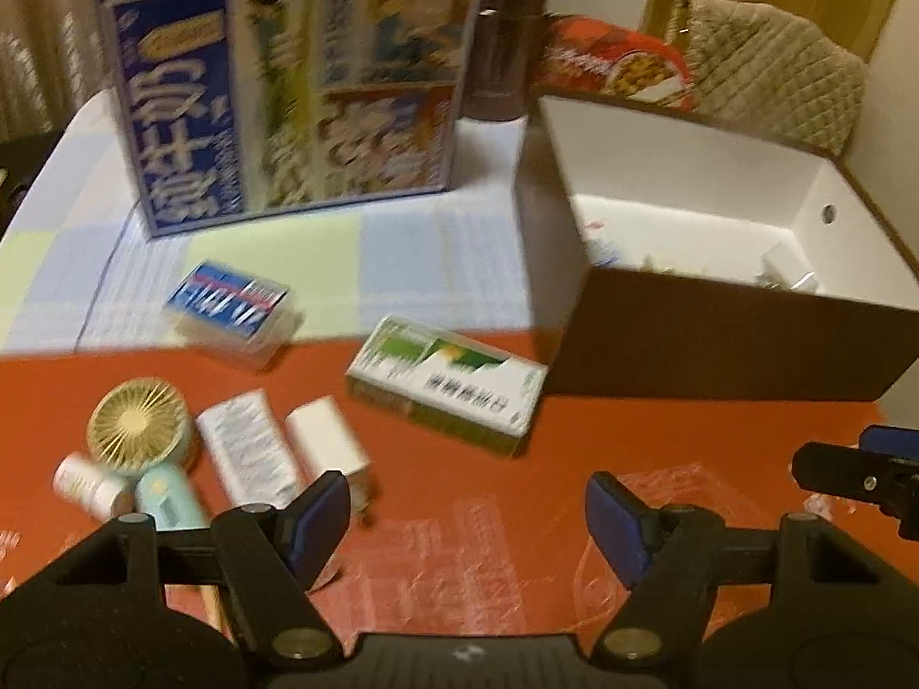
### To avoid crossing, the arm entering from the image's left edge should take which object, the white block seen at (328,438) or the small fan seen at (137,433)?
the small fan

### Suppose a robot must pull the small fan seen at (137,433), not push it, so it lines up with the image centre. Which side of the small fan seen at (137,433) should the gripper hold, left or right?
right

